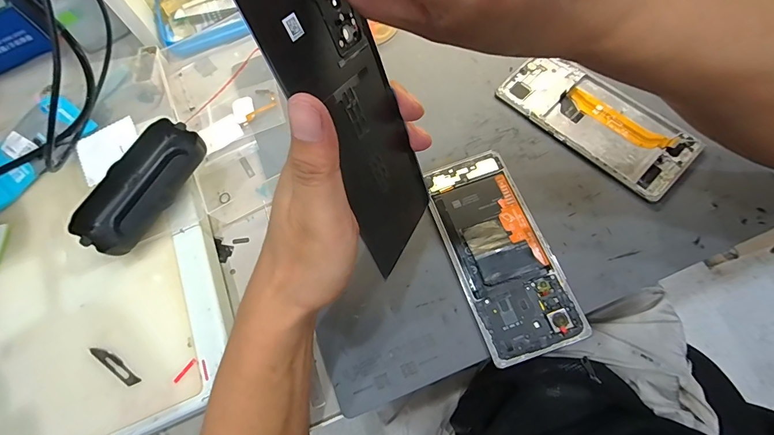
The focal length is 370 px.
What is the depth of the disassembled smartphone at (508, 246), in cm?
28.5
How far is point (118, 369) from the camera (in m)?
0.26
